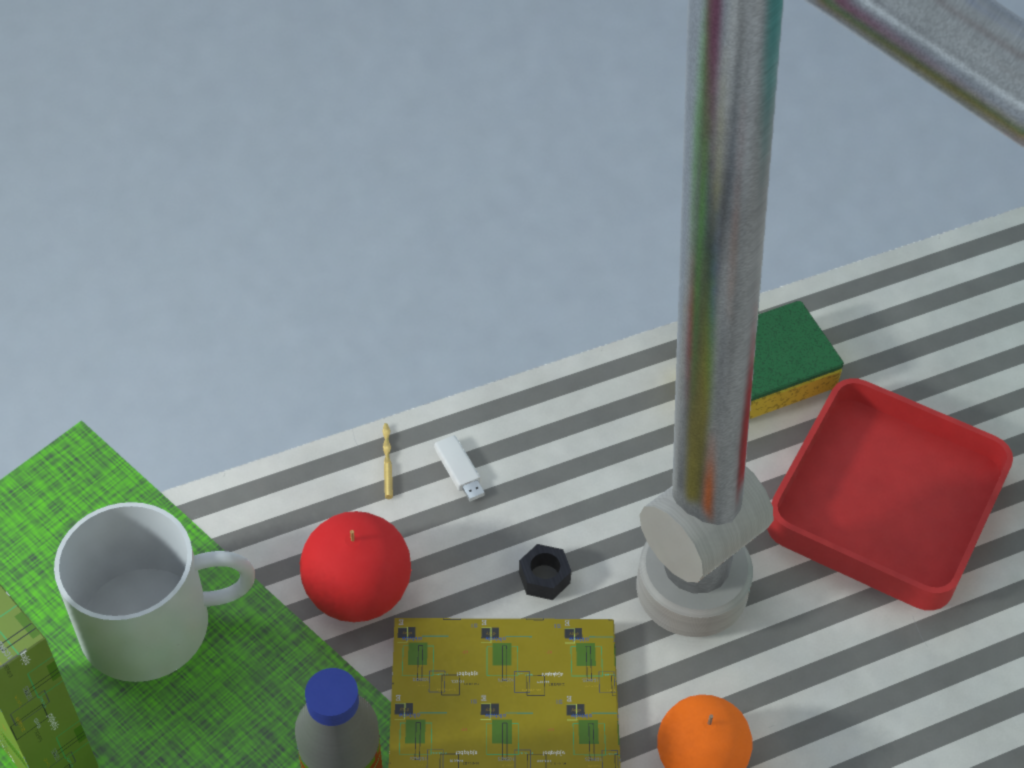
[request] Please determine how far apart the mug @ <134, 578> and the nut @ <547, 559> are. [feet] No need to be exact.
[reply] 1
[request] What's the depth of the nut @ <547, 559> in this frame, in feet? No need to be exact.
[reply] 4
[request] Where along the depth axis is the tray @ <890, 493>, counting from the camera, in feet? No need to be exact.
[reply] 4
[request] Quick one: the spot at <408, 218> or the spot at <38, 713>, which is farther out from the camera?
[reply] spot at <408, 218>
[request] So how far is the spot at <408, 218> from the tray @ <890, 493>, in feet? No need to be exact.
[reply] 5
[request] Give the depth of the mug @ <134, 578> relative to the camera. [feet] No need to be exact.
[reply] 4
